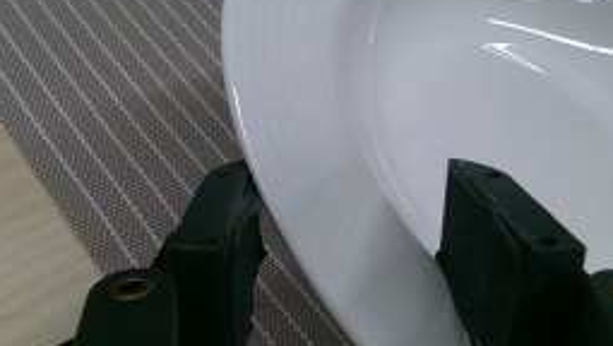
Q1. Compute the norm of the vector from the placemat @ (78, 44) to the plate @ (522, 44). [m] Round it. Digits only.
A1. 0.21

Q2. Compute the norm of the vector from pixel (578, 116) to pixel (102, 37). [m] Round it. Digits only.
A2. 0.23

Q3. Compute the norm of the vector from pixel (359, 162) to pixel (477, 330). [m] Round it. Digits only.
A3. 0.04

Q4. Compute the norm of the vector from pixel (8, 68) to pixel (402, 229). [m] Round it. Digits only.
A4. 0.23

